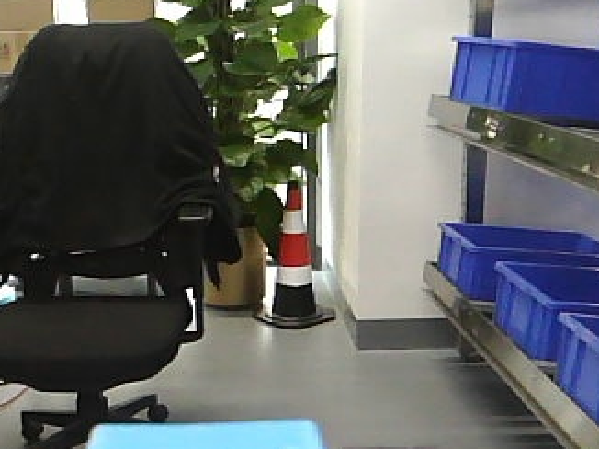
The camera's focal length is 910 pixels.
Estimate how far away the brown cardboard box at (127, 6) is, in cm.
328.2
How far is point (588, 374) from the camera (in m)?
1.78
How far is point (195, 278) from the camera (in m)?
2.22
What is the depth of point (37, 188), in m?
2.31
